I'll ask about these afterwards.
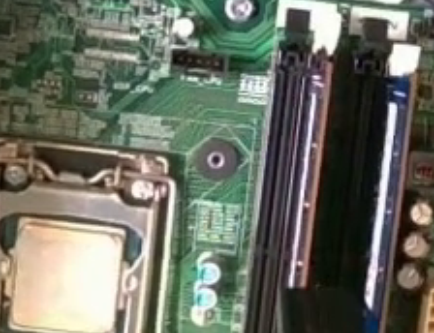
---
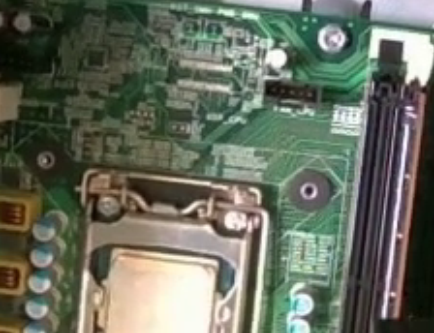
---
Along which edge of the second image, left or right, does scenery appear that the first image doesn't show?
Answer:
left
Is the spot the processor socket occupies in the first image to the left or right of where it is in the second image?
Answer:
left
